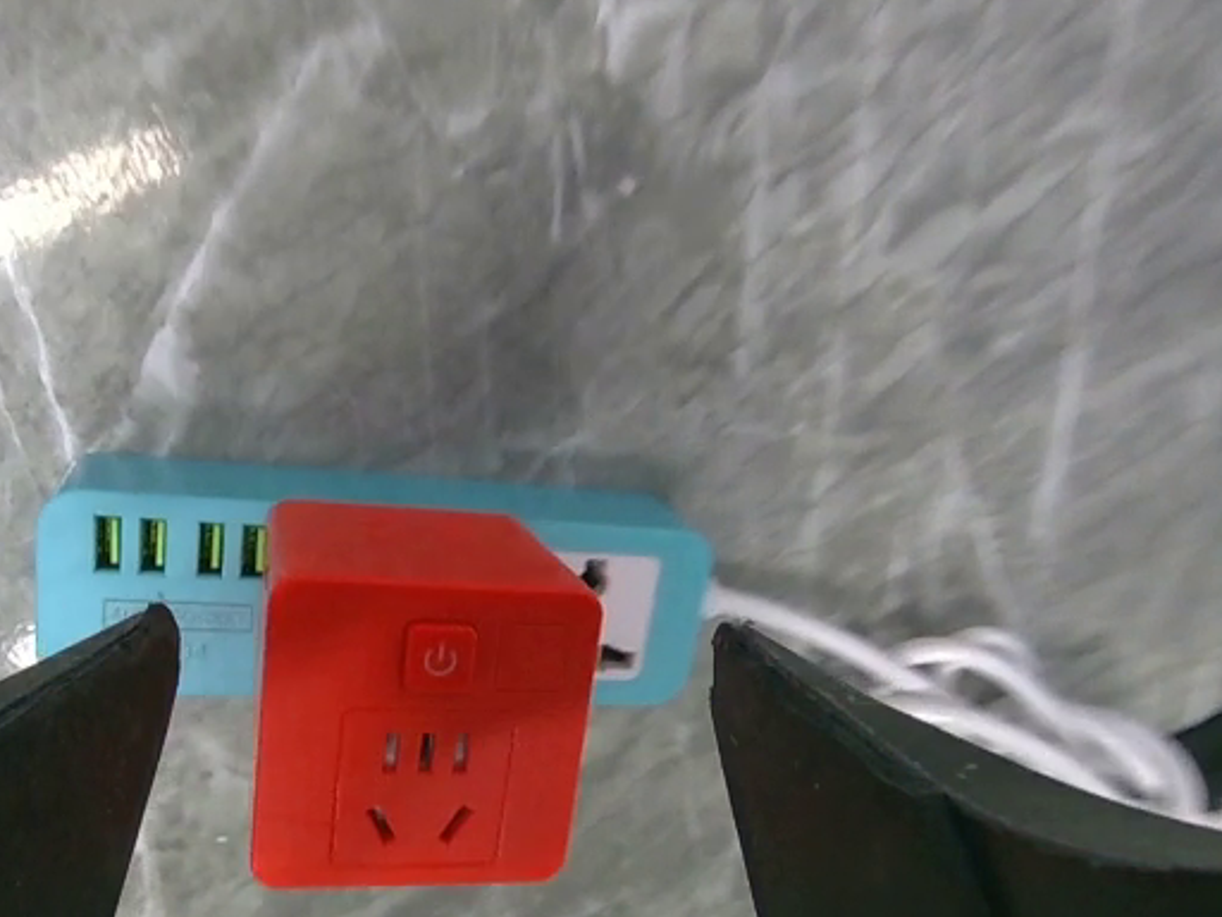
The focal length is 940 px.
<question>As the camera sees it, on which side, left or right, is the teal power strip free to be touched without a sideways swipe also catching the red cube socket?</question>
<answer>left</answer>
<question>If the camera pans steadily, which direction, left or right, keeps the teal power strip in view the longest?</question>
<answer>left</answer>
